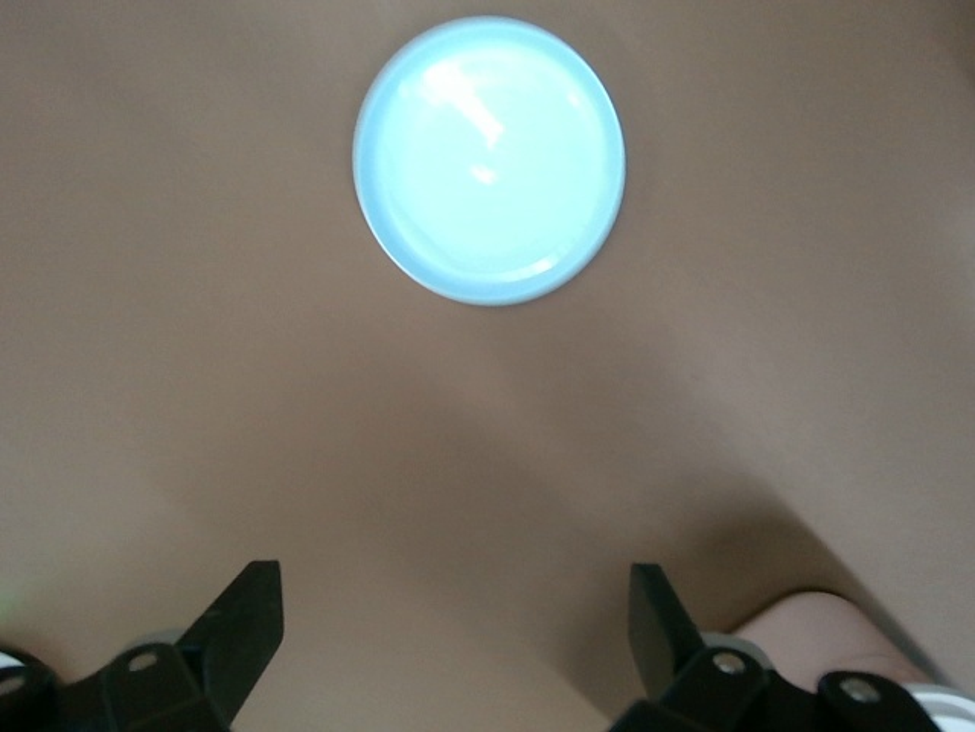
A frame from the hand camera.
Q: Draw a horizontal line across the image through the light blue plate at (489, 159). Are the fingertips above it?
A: no
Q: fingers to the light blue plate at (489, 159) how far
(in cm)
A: 32.9
